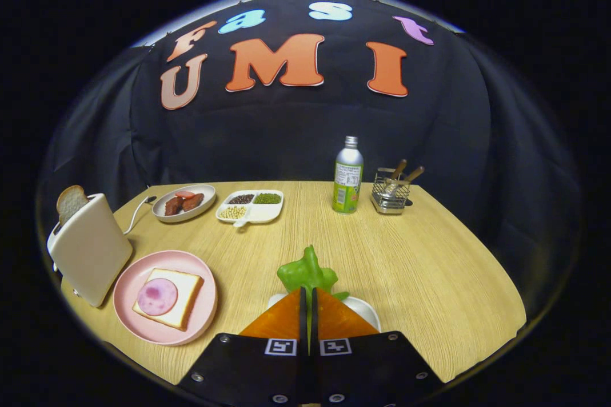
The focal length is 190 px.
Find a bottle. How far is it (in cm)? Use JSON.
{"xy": [348, 176], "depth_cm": 39.9}
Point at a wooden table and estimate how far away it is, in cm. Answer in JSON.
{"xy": [424, 262], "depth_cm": 29.0}
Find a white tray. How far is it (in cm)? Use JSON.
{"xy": [363, 309], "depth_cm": 20.1}
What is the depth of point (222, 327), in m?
0.18
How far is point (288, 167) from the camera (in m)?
0.72
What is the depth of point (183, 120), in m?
0.61
